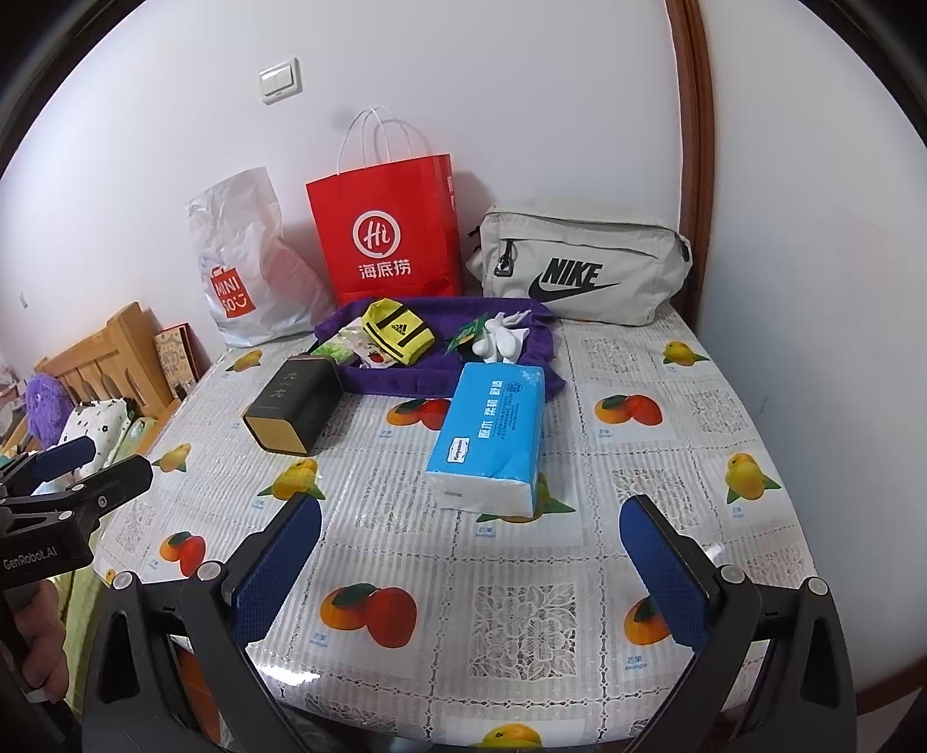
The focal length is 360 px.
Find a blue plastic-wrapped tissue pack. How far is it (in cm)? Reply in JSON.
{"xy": [493, 429], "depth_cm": 31.1}
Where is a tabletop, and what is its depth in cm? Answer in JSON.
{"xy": [522, 609], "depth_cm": 23.6}
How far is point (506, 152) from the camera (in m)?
0.552
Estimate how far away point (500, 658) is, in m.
0.207
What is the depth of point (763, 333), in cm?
45.2
